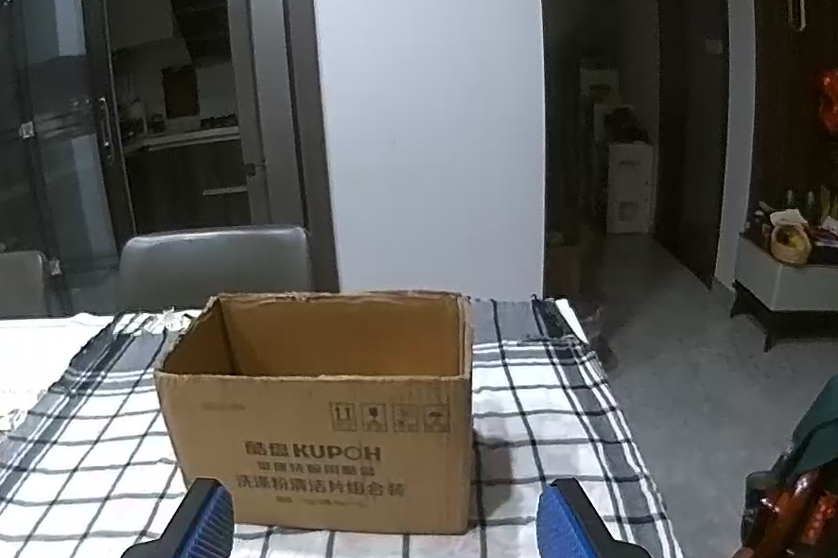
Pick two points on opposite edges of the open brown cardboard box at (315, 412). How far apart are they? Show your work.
Physical span ≈ 20.7 cm
Edges: (315, 293), (315, 530)
Span in the image = 530 - 293 = 237 px
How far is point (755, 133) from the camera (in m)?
2.034
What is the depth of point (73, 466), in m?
0.547
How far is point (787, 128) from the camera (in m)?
1.978
